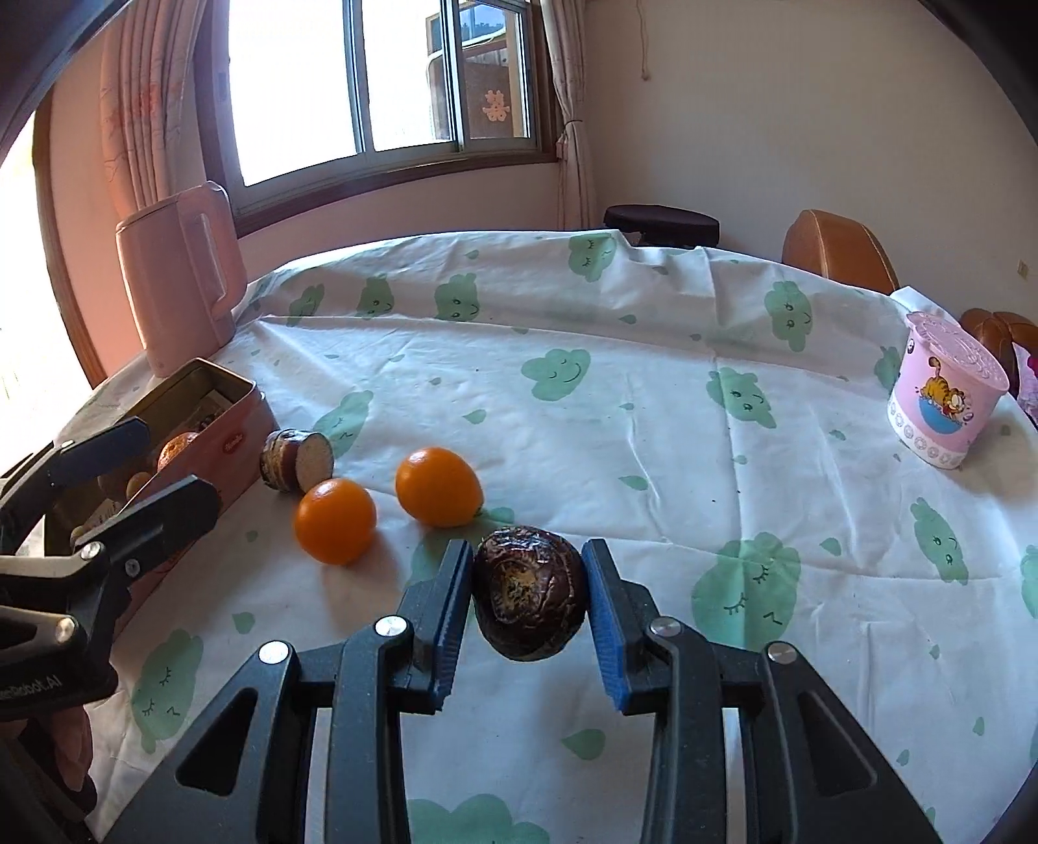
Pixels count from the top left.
Question: Give three numbers, x, y, z, in inches: the position of the dark snack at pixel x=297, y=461 relative to the camera, with axes x right, y down, z forward.
Answer: -4.4, 0.3, 6.8

